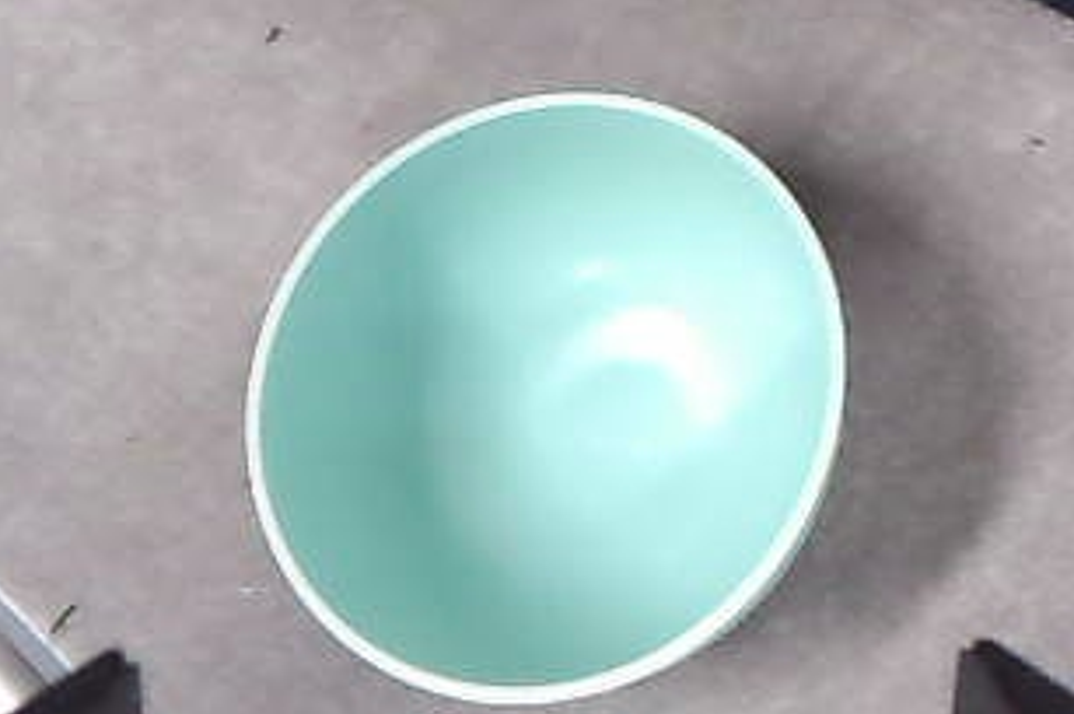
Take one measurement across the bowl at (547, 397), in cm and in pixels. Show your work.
Actual size ≈ 12.1 cm
Opposite edges: (545, 96), (545, 705)
Size in pixels = 705 − 96 = 609 px
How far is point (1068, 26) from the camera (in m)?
0.343
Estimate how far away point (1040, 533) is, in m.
0.311
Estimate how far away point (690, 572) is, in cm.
31.3
